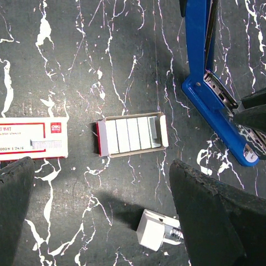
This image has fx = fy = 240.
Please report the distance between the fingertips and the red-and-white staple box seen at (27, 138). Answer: Approximately 9.2cm
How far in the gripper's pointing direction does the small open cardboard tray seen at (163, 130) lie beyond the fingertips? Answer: Approximately 8.9cm
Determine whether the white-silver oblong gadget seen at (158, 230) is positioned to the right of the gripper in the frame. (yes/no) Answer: Yes
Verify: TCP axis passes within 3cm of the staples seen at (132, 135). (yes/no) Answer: No
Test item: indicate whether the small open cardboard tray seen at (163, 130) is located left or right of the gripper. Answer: Right
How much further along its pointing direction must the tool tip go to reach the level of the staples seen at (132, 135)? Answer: Approximately 8.3cm
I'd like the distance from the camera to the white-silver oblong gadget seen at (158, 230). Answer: Approximately 19.9cm
